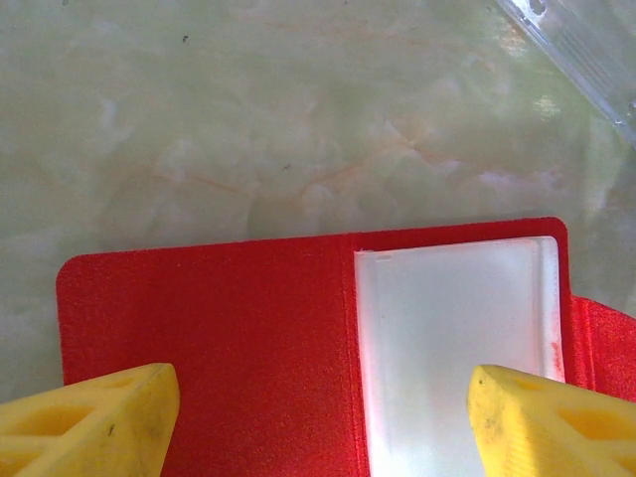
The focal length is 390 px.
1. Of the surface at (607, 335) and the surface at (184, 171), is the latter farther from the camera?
No
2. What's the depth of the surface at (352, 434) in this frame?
11.2 cm
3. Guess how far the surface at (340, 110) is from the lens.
12.0 cm
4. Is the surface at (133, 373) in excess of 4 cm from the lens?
Yes
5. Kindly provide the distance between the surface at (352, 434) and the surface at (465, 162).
9.5 cm
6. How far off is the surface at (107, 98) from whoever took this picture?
9.8 cm
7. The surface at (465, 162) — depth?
13.5 cm
